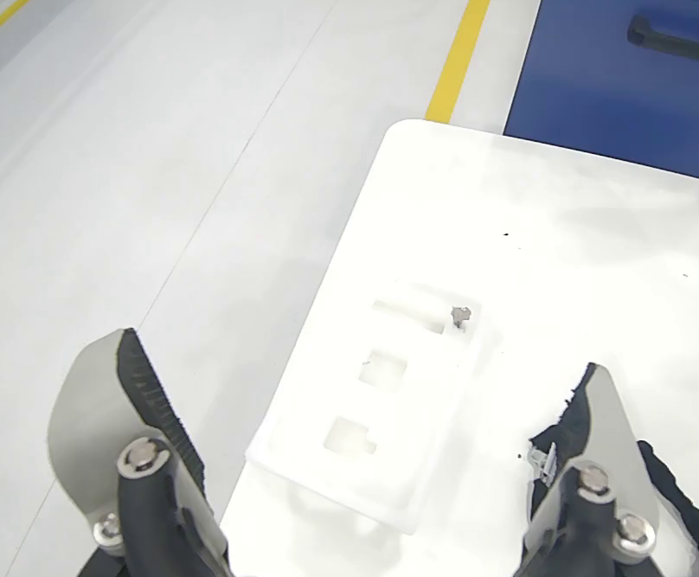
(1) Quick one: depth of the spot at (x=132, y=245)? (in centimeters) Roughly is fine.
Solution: approx. 144 cm
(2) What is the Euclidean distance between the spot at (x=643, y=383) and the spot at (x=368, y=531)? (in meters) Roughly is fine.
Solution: approx. 0.39 m
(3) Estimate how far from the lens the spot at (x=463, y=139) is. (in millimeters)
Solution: approx. 741 mm
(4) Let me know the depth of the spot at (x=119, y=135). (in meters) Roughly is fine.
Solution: approx. 1.75 m
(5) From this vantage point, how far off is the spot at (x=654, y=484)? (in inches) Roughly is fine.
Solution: approx. 16 in
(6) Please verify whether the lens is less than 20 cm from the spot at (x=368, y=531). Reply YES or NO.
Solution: NO
